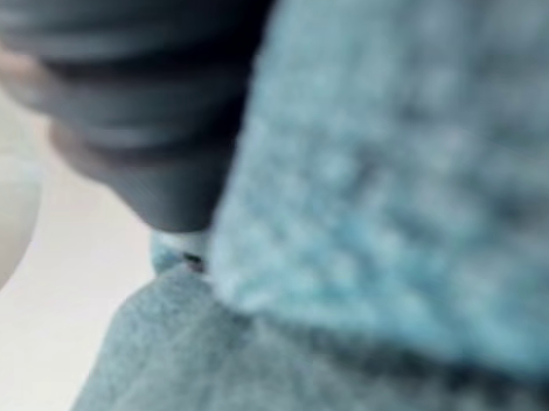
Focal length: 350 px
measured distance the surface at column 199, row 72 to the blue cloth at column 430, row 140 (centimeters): 4.4
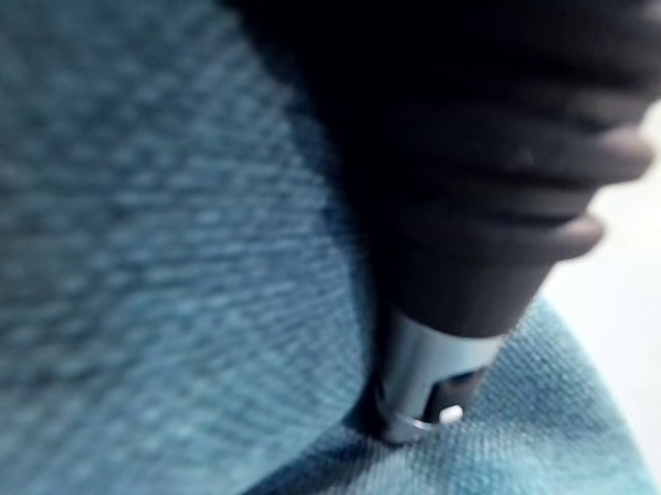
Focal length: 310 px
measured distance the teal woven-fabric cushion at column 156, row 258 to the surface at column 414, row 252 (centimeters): 4.5
